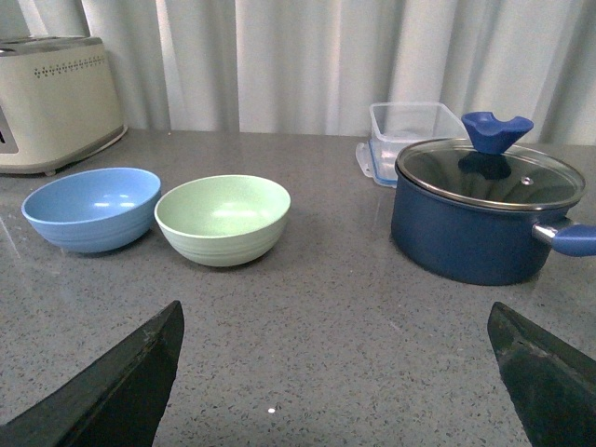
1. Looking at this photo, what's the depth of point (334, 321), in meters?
~0.310 meters
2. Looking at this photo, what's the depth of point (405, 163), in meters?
~0.375 meters
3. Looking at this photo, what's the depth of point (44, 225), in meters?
~0.344 meters
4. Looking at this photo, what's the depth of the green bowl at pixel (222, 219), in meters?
~0.432 meters
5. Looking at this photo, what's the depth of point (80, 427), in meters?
~0.060 meters
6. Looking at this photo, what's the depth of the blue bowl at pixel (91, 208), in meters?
~0.443 meters
